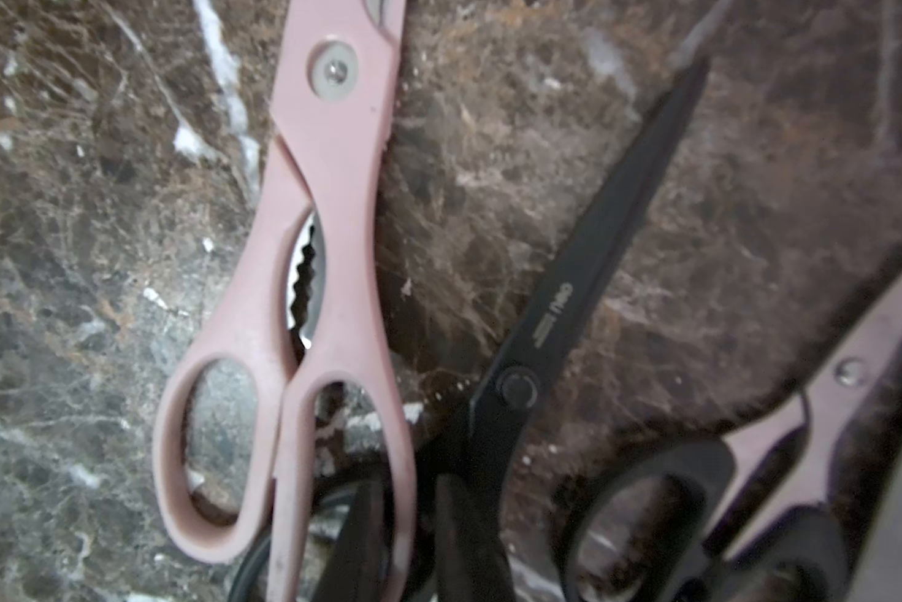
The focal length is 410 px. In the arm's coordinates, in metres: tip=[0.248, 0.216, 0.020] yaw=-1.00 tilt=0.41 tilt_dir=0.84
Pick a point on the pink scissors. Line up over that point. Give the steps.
Pink scissors: at (328, 181)
Where the gripper would land: (406, 505)
Offset right in the picture ≈ -0.017 m
Offset up in the picture ≈ 0.069 m
Picture right, in the arm's axes = (cos(yaw), sin(yaw)) = (cos(-1.00), sin(-1.00)) = (0.540, -0.841)
Picture up, in the arm's axes = (-sin(yaw), cos(yaw)) = (0.841, 0.540)
Move = offset right × picture right + offset up × picture up = -0.017 × (0.540, -0.841) + 0.069 × (0.841, 0.540) = (0.049, 0.052) m
Goal = tip + move = (0.248, 0.216) + (0.049, 0.052) = (0.297, 0.268) m
Length of the move = √(0.049² + 0.052²) = 0.071 m
Lined up before moving (within 0.02 m)? 0.071 ≥ 0.02, so no
